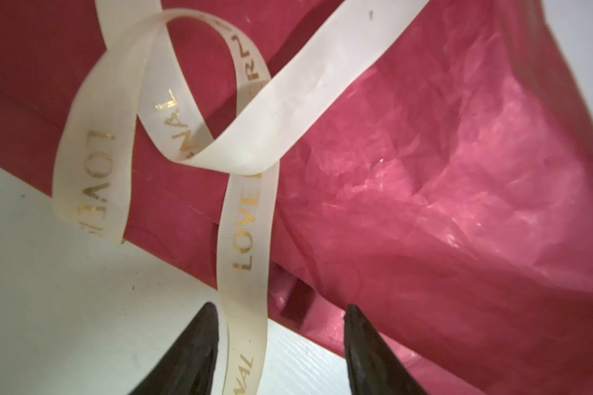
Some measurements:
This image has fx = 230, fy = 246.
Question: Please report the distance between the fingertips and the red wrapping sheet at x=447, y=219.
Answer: Something like 8.2 cm.

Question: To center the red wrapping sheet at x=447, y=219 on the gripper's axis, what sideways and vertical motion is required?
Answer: It's 7.3 cm right and 2.9 cm up.

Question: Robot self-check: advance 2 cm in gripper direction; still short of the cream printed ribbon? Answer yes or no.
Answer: yes

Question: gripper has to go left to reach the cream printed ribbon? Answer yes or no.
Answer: no

